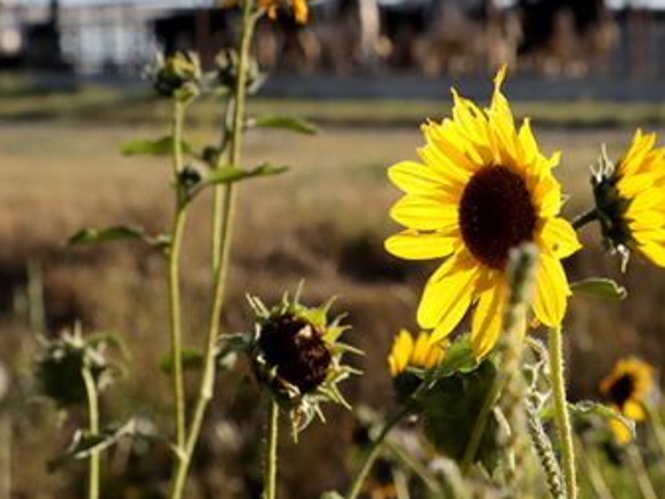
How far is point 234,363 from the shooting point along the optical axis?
4.41 ft

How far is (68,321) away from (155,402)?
2.05ft

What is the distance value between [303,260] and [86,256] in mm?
735

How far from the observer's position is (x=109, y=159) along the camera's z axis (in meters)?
8.87

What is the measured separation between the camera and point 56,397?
1385mm

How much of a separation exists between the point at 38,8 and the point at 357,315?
91.5 ft

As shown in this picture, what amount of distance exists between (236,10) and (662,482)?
2.04m

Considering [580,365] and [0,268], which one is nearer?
[580,365]

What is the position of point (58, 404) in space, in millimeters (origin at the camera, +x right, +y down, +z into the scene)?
(-198, 112, 1386)

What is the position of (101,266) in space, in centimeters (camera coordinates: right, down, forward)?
(-66, 5, 547)

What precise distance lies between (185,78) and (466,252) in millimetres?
440

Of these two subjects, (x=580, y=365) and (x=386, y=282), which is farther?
(x=386, y=282)

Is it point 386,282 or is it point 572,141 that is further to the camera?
point 572,141

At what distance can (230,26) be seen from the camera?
1.59 meters

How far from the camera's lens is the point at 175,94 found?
1349mm

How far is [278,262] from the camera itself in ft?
17.9

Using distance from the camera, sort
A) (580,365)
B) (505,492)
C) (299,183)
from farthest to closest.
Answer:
1. (299,183)
2. (580,365)
3. (505,492)

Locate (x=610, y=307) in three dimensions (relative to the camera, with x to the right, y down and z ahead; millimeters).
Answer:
(733, 155, 4855)

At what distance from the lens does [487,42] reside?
55.5ft

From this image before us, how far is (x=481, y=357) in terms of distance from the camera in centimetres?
88

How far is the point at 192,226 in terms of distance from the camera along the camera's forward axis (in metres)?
5.66

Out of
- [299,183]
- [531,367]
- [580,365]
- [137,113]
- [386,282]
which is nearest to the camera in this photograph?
[531,367]

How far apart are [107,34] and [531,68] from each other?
1071 centimetres
